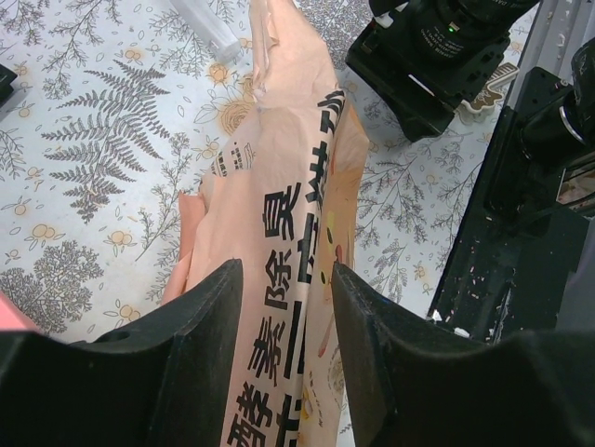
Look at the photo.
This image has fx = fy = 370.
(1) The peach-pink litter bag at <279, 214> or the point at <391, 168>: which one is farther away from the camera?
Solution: The point at <391, 168> lies farther out.
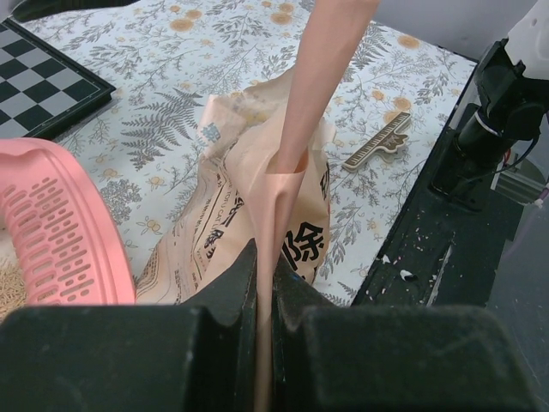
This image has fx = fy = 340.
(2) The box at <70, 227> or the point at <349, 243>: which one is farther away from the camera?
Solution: The point at <349, 243> lies farther out.
